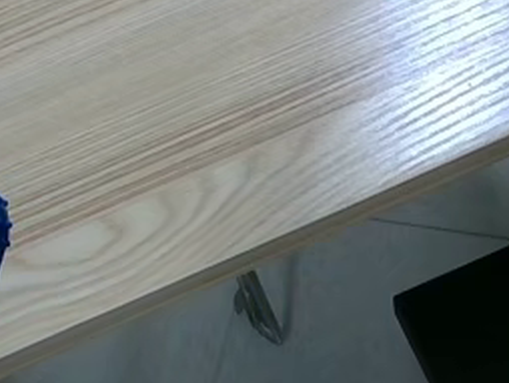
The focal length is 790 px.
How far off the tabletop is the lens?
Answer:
24.4 centimetres
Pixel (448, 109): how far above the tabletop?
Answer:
0.0 centimetres
